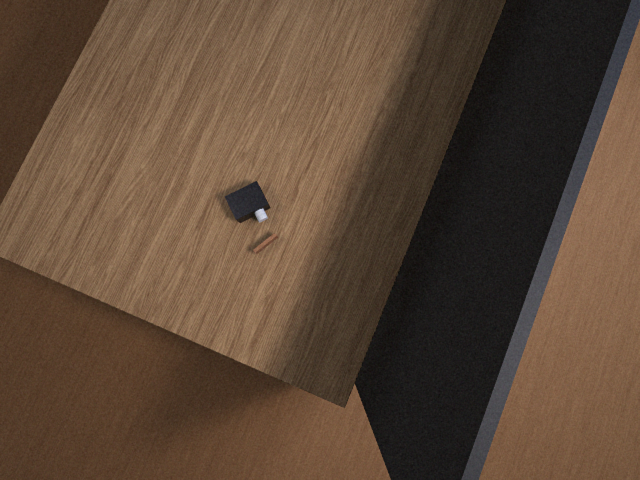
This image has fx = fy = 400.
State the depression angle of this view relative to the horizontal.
83°
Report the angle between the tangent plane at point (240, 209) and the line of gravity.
89°
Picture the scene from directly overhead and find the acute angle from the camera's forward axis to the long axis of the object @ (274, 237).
50°
